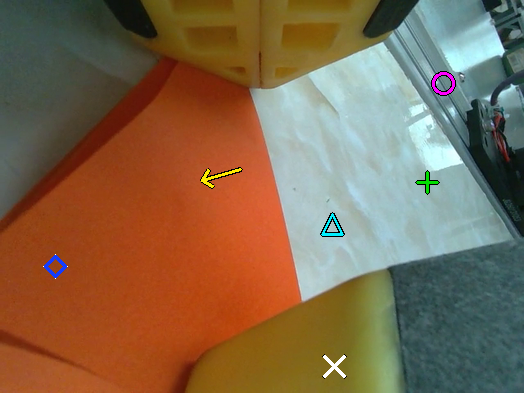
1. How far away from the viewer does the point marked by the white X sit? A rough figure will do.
4 cm
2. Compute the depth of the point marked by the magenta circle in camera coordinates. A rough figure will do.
26 cm
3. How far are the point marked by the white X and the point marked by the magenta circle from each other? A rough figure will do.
28 cm
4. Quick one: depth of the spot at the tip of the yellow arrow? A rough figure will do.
7 cm
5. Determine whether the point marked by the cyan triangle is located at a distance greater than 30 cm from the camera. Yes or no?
no
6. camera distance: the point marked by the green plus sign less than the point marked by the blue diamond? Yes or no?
no
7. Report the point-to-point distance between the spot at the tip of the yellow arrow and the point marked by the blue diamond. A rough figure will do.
3 cm
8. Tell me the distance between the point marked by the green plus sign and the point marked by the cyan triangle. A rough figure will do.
10 cm
